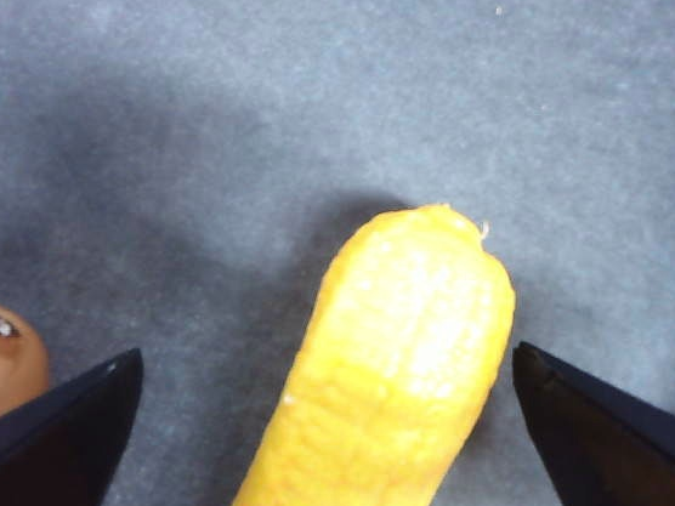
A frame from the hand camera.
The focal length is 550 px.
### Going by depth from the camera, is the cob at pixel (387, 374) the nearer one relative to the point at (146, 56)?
yep

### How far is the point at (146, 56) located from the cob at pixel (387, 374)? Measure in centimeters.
Best guess: 12.4 centimeters.

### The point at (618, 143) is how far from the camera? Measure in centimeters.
The point at (618, 143) sits about 14.8 centimeters away.

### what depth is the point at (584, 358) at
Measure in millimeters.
Close to 144 millimeters.

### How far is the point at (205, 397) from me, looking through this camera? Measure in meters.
About 0.155 meters.

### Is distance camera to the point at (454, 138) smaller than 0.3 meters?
yep

